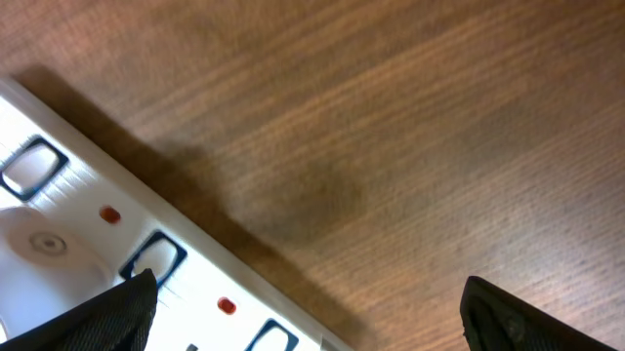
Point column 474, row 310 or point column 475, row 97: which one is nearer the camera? point column 474, row 310
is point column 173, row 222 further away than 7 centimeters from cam yep
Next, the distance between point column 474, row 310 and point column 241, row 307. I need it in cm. about 8.0 centimeters
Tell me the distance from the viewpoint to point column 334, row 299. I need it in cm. about 14.0 centimeters
